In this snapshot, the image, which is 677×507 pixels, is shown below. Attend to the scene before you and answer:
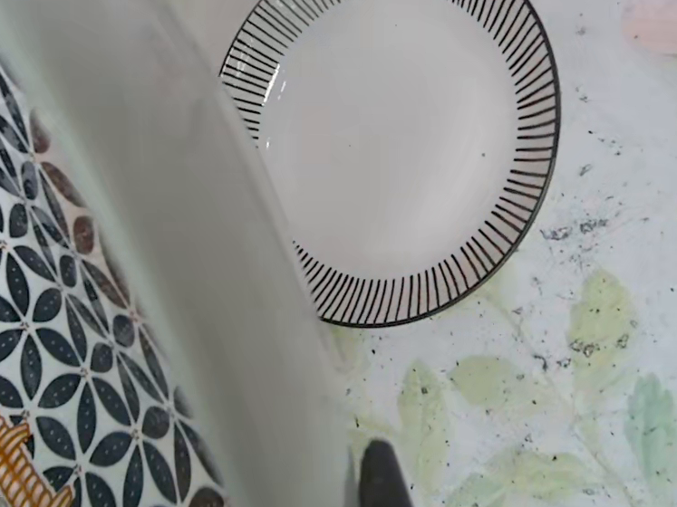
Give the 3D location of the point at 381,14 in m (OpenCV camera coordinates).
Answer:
(0.025, -0.135, 0.349)

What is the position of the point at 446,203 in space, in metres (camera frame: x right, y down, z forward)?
(0.058, -0.028, 0.334)

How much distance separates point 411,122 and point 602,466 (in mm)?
187

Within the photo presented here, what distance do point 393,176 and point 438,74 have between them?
0.06 meters

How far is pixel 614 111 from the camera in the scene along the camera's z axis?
0.30 metres

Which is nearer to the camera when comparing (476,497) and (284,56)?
(476,497)

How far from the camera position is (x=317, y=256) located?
14.02 inches

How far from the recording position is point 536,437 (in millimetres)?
319

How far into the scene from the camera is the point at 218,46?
41.5 cm

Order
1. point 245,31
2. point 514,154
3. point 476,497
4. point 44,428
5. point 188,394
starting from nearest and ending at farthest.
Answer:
point 188,394 → point 44,428 → point 514,154 → point 476,497 → point 245,31

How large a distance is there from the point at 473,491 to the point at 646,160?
177mm

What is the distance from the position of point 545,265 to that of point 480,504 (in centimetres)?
11.5

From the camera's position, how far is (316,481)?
7.4 centimetres

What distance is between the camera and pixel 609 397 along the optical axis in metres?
0.30

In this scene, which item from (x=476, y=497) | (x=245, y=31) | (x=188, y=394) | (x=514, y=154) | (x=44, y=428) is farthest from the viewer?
(x=245, y=31)

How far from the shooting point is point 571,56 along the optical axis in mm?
314

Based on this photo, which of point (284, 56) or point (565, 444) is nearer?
point (565, 444)

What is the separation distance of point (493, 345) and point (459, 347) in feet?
0.06

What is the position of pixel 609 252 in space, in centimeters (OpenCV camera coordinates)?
(13.3, -0.3, 30.5)

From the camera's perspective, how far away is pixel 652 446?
0.30 metres

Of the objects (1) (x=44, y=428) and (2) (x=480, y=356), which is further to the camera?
(2) (x=480, y=356)

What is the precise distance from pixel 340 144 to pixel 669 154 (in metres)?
0.17

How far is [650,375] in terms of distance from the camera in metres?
0.30
